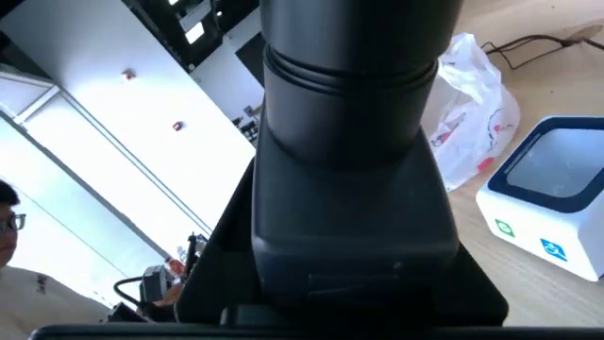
**Question:** Depth check: is the scanner at (x=547, y=194) in front of point (x=73, y=236) from the camera's point of view? Answer in JSON.
**Answer:** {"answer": true}

**Question:** Depth check: is point (x=26, y=150) in front of point (x=379, y=142) from the camera's point of view? Answer in JSON.
**Answer:** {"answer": false}

**Question:** Depth check: is point (x=420, y=246) in front of point (x=128, y=109) from the camera's point of view? Answer in JSON.
**Answer:** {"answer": true}

**Question:** Depth check: is point (x=526, y=100) in front of point (x=347, y=197) from the camera's point of view? Answer in JSON.
**Answer:** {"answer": false}

**Question:** Give me the direct distance from point (x=379, y=142) to the scanner at (x=547, y=194). (Unit: inches) Answer in JSON.
**Answer:** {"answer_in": 9.4}

**Question:** Can you measure point (x=526, y=100) to point (x=128, y=109)? (Unit: inches) Answer in JSON.
**Answer:** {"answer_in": 146.0}

